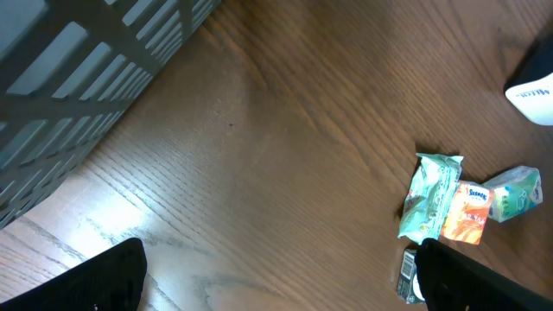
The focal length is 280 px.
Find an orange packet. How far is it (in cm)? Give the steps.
Position in the image: (473, 198)
Opposite edges: (459, 240), (477, 184)
Apparent span = √((477 - 459)² + (240 - 184)²) = 59 px
True span ≈ 7.4 cm
Distance from the camera = focal length × true span / apparent span = 280 × 7.4 / 59 = 35.1 cm
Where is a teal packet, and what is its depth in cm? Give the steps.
Position in the image: (433, 188)
Opposite edges: (418, 242), (440, 155)
Apparent span = √((440 - 418)² + (242 - 155)²) = 90 px
True span ≈ 10.9 cm
Distance from the camera = focal length × true span / apparent span = 280 × 10.9 / 90 = 33.9 cm
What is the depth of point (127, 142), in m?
0.276
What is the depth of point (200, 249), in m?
0.305
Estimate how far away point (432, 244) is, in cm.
8.5
